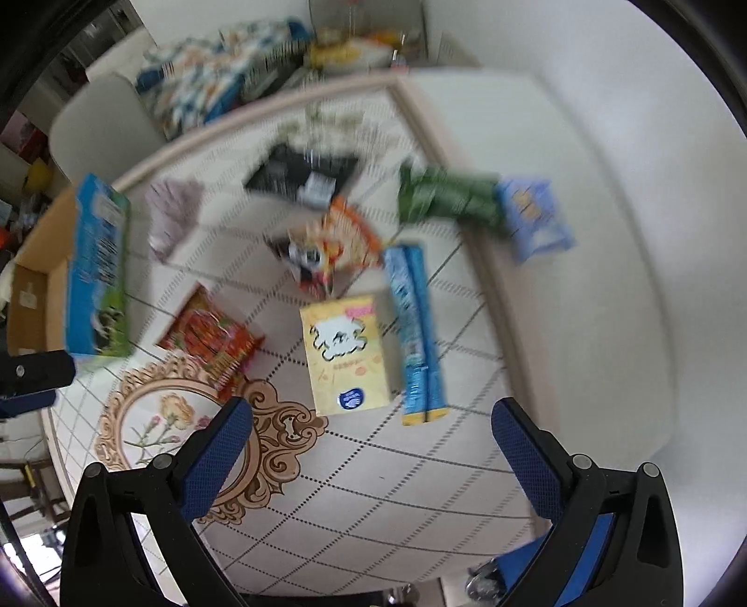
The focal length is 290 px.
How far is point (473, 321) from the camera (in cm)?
27.0
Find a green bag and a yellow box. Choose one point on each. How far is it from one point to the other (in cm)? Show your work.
Green bag: at (448, 199), depth ≈ 24.7 cm
Yellow box: at (348, 355), depth ≈ 22.6 cm
Offset in the image plane ≈ 16.7 cm
Depth offset = 24.7 - 22.6 = 2.1 cm
Total distance = √(offset in the image plane² + depth offset²) = √(16.7² + 2.1²) = 16.8 cm
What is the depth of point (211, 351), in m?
0.245
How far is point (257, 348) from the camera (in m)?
0.261
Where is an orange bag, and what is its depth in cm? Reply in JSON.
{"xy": [334, 245], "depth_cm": 25.1}
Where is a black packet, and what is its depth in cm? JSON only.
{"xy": [301, 175], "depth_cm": 27.8}
